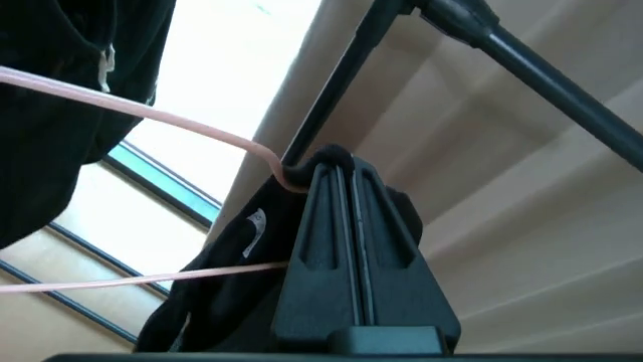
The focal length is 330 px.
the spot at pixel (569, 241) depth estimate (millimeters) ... 524
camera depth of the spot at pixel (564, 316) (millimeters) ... 602
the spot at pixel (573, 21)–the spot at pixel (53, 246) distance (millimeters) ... 1398
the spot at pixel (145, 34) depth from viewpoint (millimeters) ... 499
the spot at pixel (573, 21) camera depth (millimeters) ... 399
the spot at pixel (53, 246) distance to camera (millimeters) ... 1032
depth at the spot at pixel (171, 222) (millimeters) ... 1264
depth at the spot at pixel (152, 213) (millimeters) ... 1245
